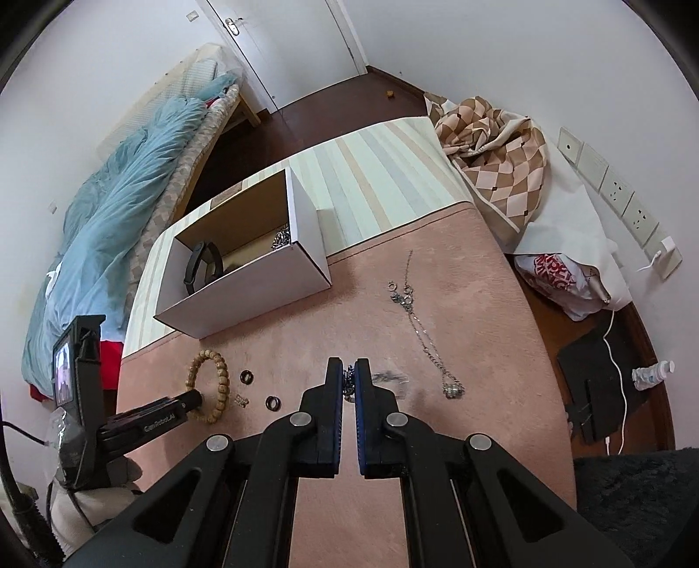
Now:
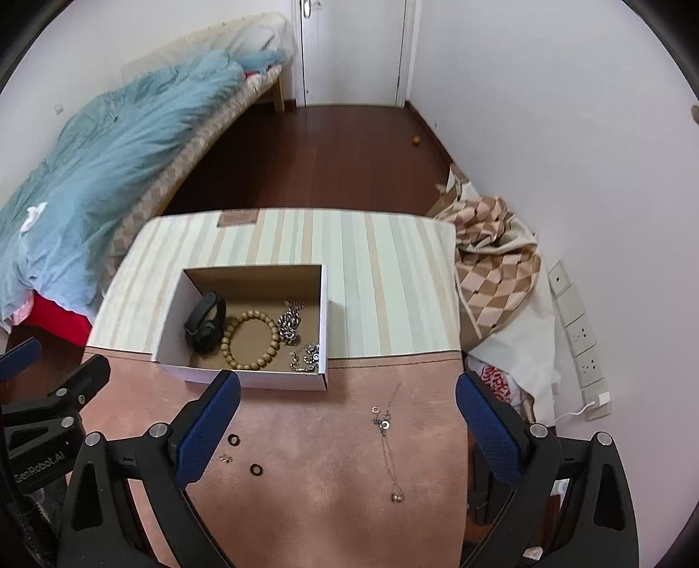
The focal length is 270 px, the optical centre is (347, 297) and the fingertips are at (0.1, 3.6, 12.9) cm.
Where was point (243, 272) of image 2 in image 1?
[223, 212]
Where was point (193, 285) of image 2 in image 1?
[185, 247]
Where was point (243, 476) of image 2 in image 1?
[262, 416]
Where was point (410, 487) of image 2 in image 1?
[467, 371]
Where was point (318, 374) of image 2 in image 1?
[292, 244]
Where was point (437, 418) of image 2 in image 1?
[469, 274]
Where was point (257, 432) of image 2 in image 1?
[267, 357]
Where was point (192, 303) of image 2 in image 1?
[187, 260]
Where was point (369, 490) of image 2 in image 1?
[412, 388]
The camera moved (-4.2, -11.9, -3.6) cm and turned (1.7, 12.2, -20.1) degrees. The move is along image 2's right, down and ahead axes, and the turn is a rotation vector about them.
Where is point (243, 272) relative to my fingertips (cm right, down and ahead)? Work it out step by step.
Match in image 1: (223, 212)
Lens distortion: too large to triangulate
Depth by eye ≈ 29.0 cm
Right of the camera ≈ -11.8 cm
Down from the camera ≈ -2.8 cm
From the fingertips = (right, down, depth) − fingertips = (-11.8, -2.8, 29.0) − (0.1, 3.6, 12.9) = (-11.9, -6.4, 16.1) cm
Between the fingers? no
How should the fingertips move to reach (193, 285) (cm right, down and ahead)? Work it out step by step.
Match in image 1: (185, 247)
Lens distortion: too large to triangulate
Depth by eye ≈ 30.3 cm
Right of the camera ≈ -19.6 cm
Down from the camera ≈ -1.5 cm
From the fingertips = (right, down, depth) − fingertips = (-19.6, -1.5, 30.3) − (0.1, 3.6, 12.9) = (-19.7, -5.1, 17.4) cm
Between the fingers? no
